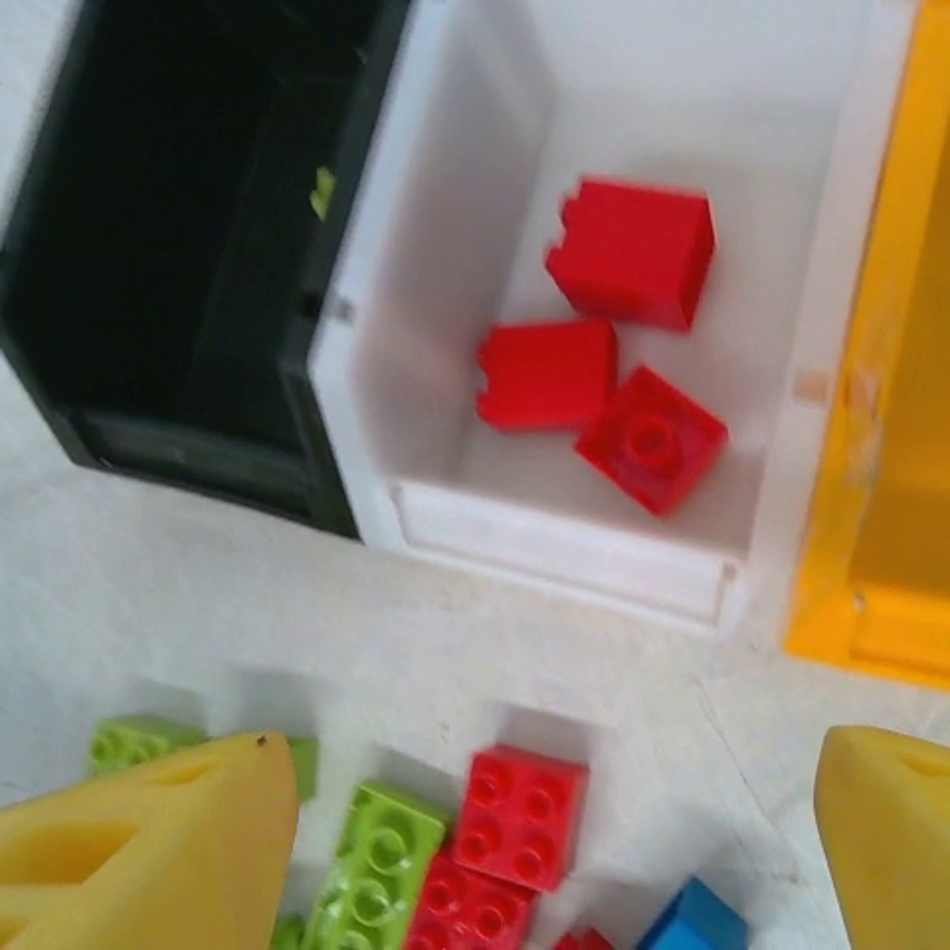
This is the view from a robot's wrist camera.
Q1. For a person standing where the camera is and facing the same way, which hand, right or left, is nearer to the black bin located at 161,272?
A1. left

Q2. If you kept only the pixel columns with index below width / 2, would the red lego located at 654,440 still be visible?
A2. no

